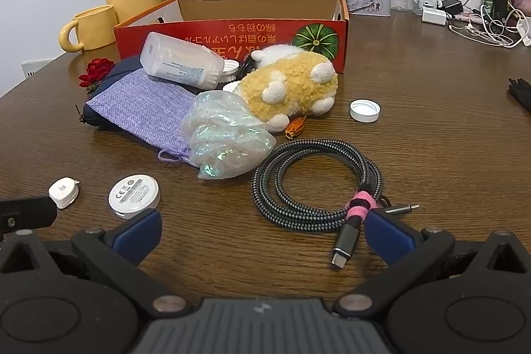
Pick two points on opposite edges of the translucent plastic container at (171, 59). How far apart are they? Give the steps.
Actual size ≈ 4.7 cm
Opposite edges: (176, 82), (188, 41)
Apparent size = √((188 − 176)² + (82 − 41)²) = 43 px
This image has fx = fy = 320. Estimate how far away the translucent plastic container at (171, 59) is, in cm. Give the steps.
Distance from the camera = focal length × actual size / apparent size = 320 × 4.7 / 43 = 35.0 cm
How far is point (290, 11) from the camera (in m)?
0.573
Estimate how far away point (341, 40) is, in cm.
36.9
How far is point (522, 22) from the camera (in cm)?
54.6
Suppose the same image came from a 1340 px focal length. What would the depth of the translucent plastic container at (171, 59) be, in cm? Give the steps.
Distance from the camera = focal length × actual size / apparent size = 1340 × 4.7 / 43 = 146.5 cm
